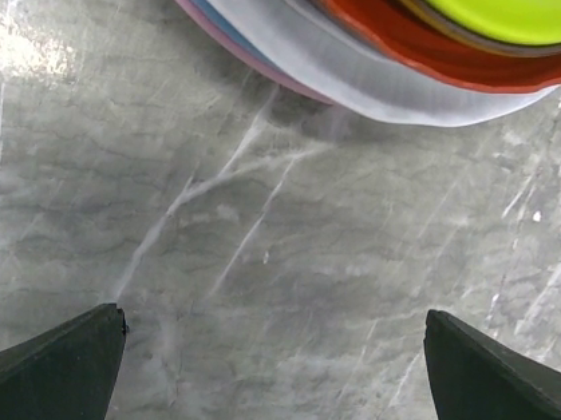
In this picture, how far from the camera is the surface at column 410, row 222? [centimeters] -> The camera is 22.4 centimeters from the surface at column 410, row 222.
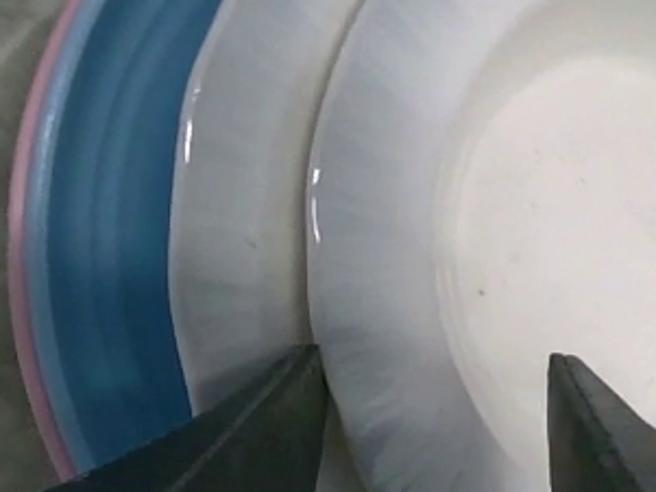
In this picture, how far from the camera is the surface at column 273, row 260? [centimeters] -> The camera is 14.6 centimeters from the surface at column 273, row 260.
